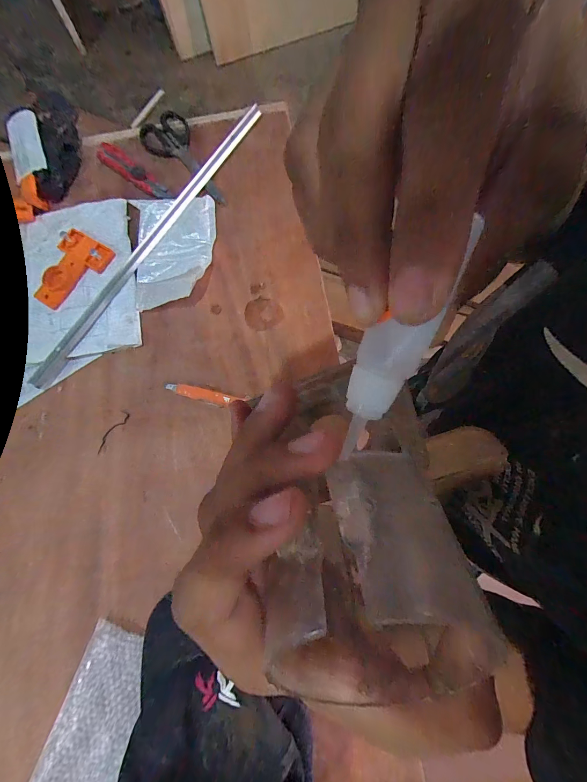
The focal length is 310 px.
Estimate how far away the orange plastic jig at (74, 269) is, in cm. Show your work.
Opposite edges: (93, 238), (52, 310)
True size parallel to the image plane ≈ 11.8 cm
Apparent size = √((93 - 52)² + (310 - 238)²) = 83 px
Depth = focal length × true size / apparent size = 310 × 11.8 / 83 = 44.1 cm
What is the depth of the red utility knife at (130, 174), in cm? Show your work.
Opposite edges: (99, 146), (171, 198)
True size parallel to the image plane ≈ 13.9 cm
Apparent size = √((171 - 99)² + (198 - 146)²) = 89 px
Depth = focal length × true size / apparent size = 310 × 13.9 / 89 = 48.4 cm
